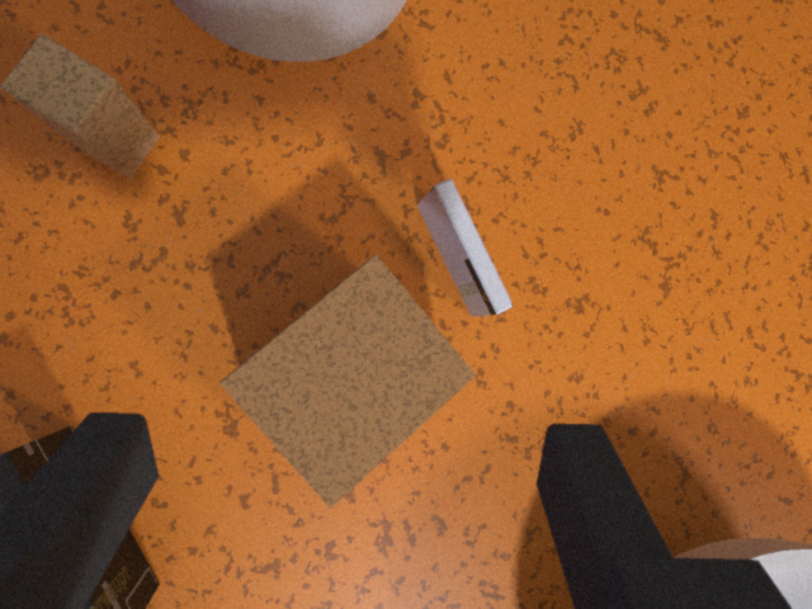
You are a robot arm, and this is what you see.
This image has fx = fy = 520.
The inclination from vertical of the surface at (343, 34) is 1 degree.
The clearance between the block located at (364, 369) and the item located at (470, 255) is 1.0 inches.
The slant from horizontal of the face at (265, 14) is 89 degrees.
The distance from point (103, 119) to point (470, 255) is 5.4 inches.
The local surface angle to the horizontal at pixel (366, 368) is 0 degrees.
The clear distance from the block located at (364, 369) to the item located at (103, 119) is 3.5 inches.
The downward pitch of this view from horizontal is 79 degrees.
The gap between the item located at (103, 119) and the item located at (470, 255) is 4.4 inches.
